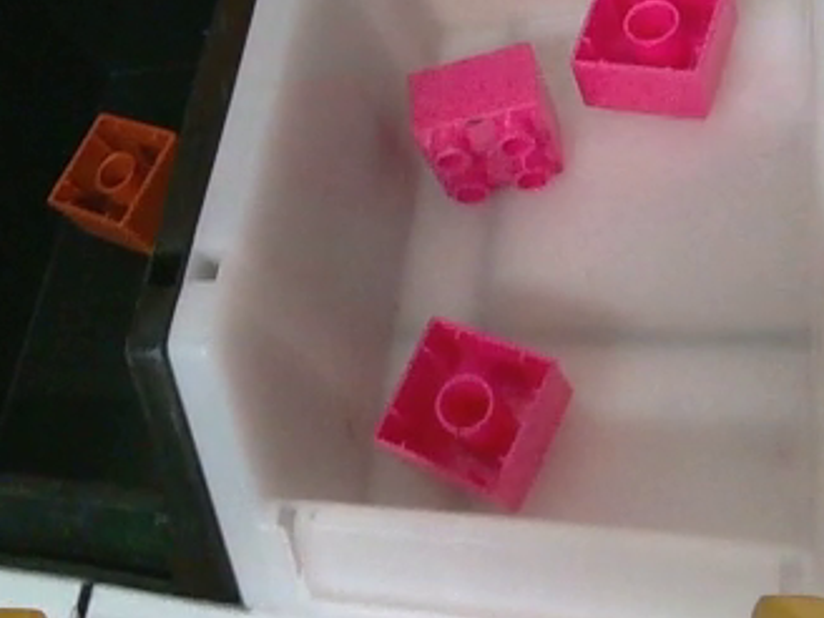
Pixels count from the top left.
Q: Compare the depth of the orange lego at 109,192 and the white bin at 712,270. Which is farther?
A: orange lego
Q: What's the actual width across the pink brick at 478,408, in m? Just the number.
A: 0.034
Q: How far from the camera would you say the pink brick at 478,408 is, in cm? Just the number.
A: 22.0
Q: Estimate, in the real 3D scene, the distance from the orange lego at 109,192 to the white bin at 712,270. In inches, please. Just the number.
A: 6.5
